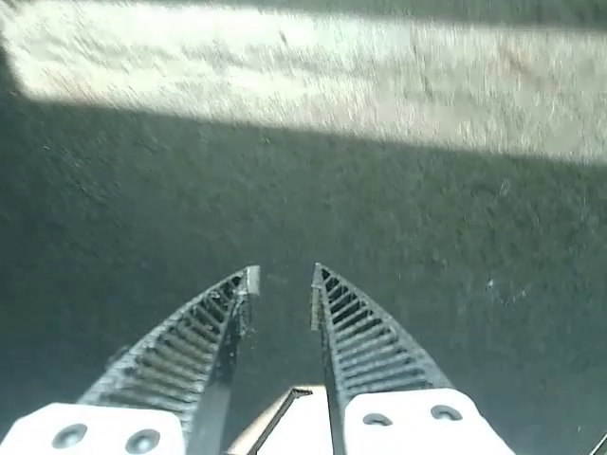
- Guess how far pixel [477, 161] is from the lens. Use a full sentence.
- Pixel [477, 161] lies at roughly 278 mm from the camera.
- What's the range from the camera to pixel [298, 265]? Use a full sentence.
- Pixel [298, 265] has a depth from the camera of 289 mm.
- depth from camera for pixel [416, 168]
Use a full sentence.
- The distance from the camera to pixel [416, 168] is 282 mm.
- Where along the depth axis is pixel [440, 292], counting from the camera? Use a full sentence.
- In camera coordinates, pixel [440, 292] has a depth of 280 mm.
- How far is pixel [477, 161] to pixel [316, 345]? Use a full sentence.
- The real-world distance between pixel [477, 161] and pixel [316, 345] is approximately 159 mm.
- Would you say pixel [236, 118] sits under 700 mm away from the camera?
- Yes
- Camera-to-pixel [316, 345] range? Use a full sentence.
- In camera coordinates, pixel [316, 345] has a depth of 288 mm.
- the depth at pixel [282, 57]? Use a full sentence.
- Pixel [282, 57] appears at a camera distance of 291 mm.
